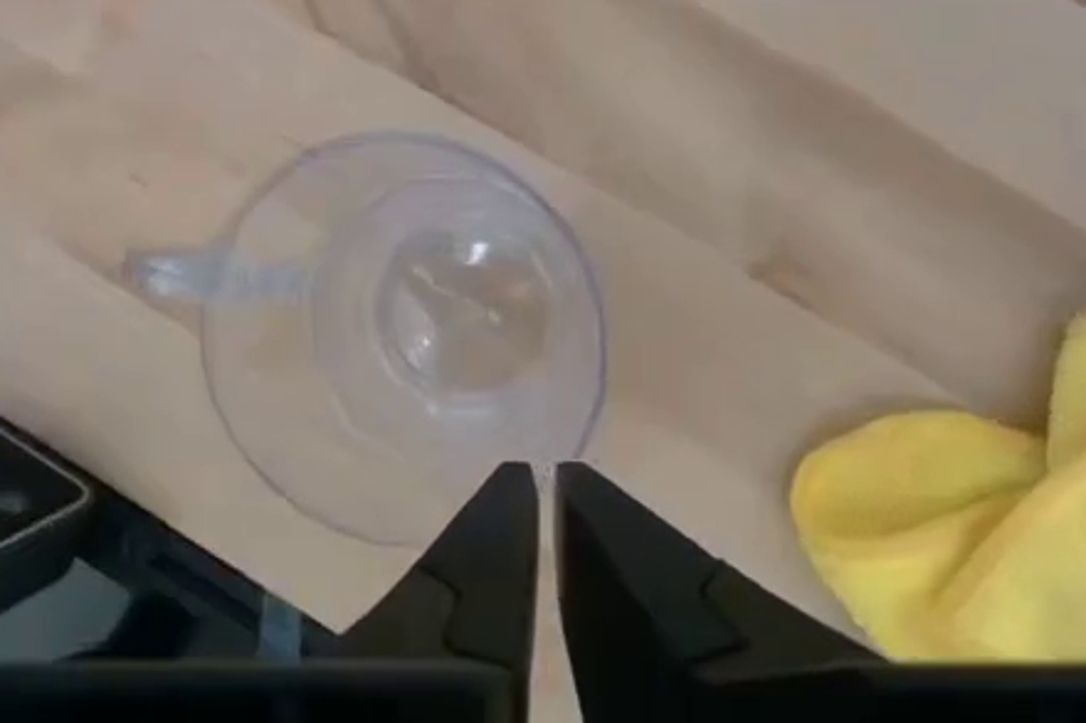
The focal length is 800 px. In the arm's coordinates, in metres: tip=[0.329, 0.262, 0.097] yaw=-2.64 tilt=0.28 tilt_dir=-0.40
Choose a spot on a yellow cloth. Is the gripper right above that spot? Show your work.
Yellow cloth: at (1013, 546)
Where the gripper would land: (592, 370)
Gap right in the picture ≈ 0.101 m
Gap up in the picture ≈ -0.036 m
Picture right, in the arm's axes = (cos(yaw), sin(yaw)) = (cos(-2.64), sin(-2.64)) = (-0.877, -0.481)
Picture up, in the arm's axes = (-sin(yaw), cos(yaw)) = (0.481, -0.877)
Move = gap right × picture right + gap up × picture up = 0.101 × (-0.877, -0.481) + (-0.036) × (0.481, -0.877) = (-0.106, -0.017) m
Target = tip + move = (0.329, 0.262) + (-0.106, -0.017) = (0.223, 0.245) m
Distance to move = √((-0.106)² + (-0.017)²) = 0.107 m
Lined up (within 0.02 m)? 0.107 ≥ 0.02, so no
